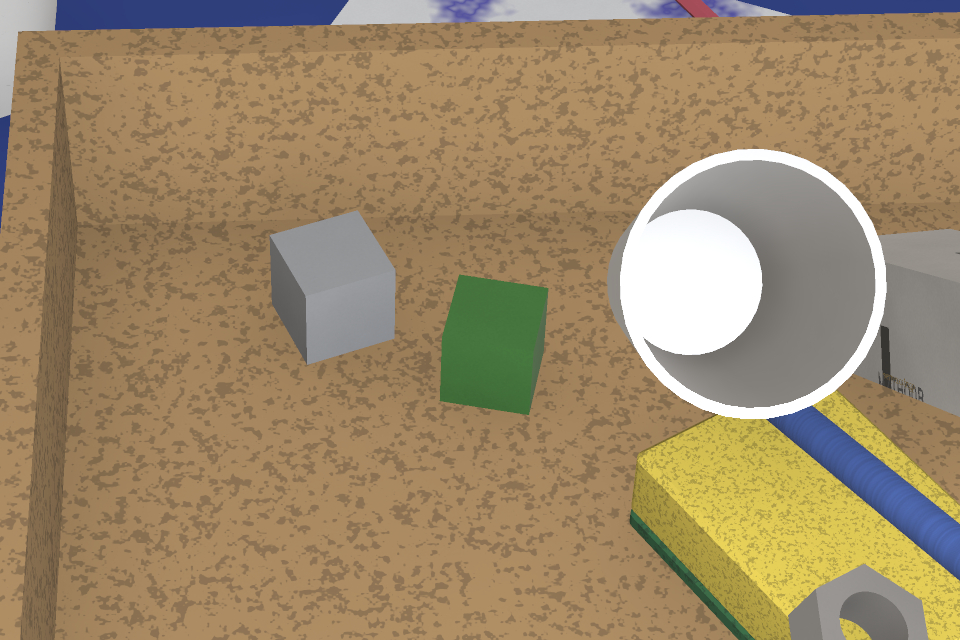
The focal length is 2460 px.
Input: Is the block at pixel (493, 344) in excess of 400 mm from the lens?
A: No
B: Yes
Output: B
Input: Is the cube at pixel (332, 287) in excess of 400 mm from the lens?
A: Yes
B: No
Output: A
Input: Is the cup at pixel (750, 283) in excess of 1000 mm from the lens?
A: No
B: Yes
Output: A
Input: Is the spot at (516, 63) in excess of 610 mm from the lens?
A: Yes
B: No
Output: A
